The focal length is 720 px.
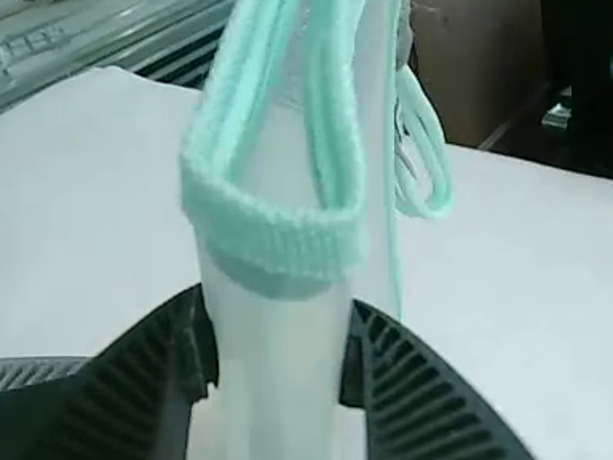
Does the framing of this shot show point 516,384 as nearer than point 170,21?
Yes

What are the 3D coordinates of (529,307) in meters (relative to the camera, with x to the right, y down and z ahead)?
(0.119, 0.041, 0.387)

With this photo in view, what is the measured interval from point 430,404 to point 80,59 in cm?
71.5

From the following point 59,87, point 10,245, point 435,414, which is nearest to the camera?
point 435,414

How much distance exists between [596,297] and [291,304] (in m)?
0.311

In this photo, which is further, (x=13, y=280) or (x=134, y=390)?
(x=13, y=280)

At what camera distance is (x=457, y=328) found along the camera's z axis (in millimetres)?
382

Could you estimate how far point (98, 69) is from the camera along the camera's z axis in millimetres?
723

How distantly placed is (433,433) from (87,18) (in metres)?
0.742

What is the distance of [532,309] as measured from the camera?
0.386 meters

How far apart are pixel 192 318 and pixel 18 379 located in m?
0.077

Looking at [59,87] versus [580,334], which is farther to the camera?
[59,87]

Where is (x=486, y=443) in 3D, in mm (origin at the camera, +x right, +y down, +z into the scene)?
(23, 27, 93)

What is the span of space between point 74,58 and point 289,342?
683 millimetres

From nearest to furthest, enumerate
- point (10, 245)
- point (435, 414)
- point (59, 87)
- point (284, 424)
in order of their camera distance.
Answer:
point (435, 414) → point (284, 424) → point (10, 245) → point (59, 87)

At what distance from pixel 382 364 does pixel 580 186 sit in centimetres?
38.8

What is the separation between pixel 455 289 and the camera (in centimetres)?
40.4

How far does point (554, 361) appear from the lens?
0.357m

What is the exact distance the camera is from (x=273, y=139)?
123 mm

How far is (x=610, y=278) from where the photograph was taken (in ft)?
1.298

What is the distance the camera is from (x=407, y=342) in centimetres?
12.0

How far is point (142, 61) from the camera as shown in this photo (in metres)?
0.815

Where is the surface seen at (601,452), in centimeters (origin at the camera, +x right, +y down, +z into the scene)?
(12.7, 9.6, 31.6)
